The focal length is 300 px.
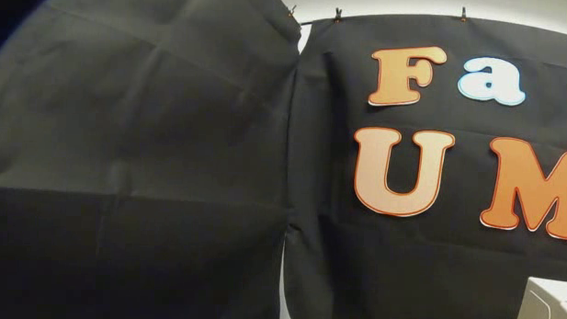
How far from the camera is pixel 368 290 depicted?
82.9 centimetres

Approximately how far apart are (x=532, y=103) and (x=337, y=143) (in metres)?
0.70

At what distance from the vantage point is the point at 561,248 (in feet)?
1.71

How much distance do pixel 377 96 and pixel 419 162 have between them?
1.063 ft

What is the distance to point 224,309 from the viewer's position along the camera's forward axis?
71.1 cm

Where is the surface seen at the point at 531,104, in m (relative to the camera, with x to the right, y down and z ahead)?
(0.764, -0.270, 0.704)

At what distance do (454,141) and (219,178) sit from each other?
2.294 ft

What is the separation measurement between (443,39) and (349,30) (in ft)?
1.35

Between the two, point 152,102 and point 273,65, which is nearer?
point 152,102

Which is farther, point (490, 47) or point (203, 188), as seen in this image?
point (490, 47)

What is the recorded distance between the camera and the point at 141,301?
52.6 centimetres

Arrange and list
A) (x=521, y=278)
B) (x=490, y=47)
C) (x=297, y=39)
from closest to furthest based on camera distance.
(x=521, y=278) < (x=490, y=47) < (x=297, y=39)

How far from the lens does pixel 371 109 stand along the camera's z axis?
98.8cm

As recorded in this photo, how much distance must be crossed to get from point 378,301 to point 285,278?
1.149 feet

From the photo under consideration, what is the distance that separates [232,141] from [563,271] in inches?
42.42

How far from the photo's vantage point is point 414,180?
827 mm

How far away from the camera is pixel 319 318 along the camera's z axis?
3.049 feet

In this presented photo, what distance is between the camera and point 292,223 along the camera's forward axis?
102.7cm

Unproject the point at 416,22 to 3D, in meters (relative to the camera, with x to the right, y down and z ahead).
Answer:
(0.485, -0.702, 1.052)

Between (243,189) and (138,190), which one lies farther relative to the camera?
(243,189)

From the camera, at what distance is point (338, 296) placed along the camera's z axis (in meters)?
0.95

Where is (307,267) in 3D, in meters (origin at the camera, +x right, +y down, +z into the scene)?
(0.074, 0.435, 0.983)

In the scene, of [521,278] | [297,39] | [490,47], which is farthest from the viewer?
[297,39]
